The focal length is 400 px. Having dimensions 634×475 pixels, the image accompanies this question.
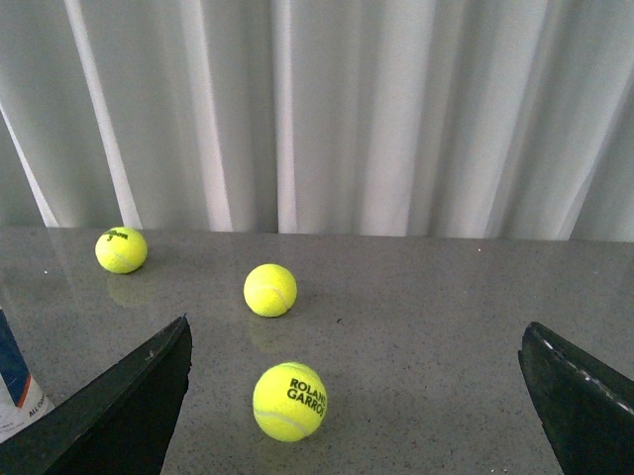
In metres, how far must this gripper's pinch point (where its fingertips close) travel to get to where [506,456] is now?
0.354

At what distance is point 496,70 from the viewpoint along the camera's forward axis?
0.580 metres

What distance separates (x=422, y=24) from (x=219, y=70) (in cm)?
29.2

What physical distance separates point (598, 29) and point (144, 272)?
29.71 inches

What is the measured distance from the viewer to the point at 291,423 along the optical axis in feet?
1.103

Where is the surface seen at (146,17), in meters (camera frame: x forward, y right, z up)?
(0.565, -0.248, 0.326)

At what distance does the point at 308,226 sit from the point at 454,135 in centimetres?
29.5

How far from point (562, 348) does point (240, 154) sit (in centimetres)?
62.0

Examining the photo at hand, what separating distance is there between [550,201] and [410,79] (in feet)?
1.157

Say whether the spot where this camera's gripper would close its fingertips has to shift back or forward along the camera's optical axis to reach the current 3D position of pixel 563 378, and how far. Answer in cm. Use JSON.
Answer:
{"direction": "back", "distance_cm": 1.8}

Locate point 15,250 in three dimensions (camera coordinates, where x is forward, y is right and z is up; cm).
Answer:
(63.9, -49.4, -1.4)

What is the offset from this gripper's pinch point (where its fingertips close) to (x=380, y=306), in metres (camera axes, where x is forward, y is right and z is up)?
(0.443, 0.079, -0.066)

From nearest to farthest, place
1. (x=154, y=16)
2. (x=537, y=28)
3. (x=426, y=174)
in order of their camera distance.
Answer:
1. (x=537, y=28)
2. (x=154, y=16)
3. (x=426, y=174)

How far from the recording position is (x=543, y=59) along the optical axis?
1.884ft

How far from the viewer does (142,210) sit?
2.282ft

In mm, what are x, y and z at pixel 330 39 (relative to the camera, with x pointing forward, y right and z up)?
(568, 19, 295)

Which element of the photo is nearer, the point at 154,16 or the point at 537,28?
the point at 537,28

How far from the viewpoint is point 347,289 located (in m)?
0.573

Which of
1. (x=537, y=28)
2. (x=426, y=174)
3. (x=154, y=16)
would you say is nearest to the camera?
(x=537, y=28)

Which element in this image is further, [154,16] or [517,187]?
[517,187]

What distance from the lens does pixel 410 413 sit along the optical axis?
397 mm

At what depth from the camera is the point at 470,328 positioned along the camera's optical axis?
0.509 meters

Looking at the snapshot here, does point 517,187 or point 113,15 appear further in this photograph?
point 517,187

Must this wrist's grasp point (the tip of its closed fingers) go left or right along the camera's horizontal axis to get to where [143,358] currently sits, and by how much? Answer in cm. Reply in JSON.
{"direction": "left", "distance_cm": 4.4}

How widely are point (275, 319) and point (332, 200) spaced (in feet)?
0.921

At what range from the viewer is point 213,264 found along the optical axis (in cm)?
62.1

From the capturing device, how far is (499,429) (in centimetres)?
38.3
